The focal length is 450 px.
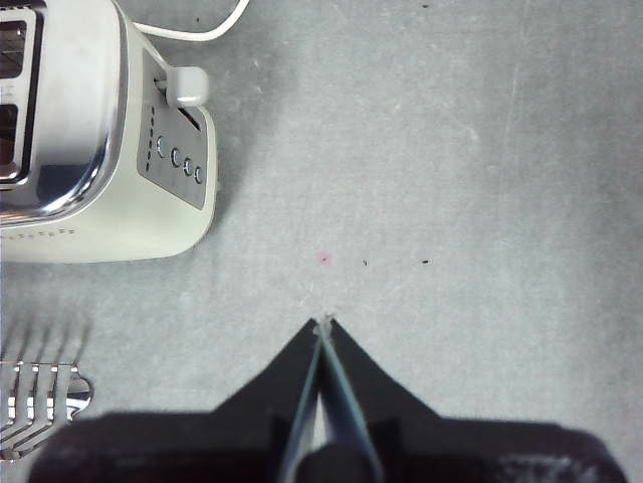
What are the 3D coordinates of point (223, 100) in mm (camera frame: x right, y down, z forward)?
(-103, -136, 443)

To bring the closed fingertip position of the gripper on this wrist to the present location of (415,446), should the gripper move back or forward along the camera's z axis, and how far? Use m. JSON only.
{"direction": "back", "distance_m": 0.079}

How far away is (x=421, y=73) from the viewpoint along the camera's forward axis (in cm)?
42.8

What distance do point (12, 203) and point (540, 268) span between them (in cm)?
38.4

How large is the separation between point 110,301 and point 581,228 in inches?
16.78

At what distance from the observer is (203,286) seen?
0.415m

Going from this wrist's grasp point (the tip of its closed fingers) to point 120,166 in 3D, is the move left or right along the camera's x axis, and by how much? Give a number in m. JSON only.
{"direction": "left", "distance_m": 0.120}

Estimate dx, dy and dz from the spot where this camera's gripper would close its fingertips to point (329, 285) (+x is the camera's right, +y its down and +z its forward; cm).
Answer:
(0.0, 1.5, 27.2)

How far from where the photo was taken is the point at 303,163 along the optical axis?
1.396 ft

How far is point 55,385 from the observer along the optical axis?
41.2 cm

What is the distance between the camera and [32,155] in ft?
0.818

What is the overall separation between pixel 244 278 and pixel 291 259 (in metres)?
0.047

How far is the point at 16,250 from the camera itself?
322 mm

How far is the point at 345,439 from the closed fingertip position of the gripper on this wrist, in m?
0.044

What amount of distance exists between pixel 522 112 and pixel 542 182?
0.067m

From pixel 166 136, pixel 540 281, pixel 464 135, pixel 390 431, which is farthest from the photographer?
pixel 464 135

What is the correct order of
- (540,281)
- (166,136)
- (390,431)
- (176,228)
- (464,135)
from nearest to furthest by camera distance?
(390,431) < (166,136) < (176,228) < (540,281) < (464,135)

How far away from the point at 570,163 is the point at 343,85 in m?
0.217

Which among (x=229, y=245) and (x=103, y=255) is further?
(x=229, y=245)

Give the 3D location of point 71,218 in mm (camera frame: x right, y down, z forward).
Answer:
(-146, -12, 258)

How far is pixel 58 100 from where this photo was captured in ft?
0.832

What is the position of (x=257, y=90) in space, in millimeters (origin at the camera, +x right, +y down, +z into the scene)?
(-70, -146, 441)

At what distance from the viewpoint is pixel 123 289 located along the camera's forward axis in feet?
1.384

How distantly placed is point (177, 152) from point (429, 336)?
9.94 inches

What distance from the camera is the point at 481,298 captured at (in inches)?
15.43

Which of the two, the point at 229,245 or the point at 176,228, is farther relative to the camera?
the point at 229,245

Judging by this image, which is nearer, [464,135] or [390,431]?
[390,431]
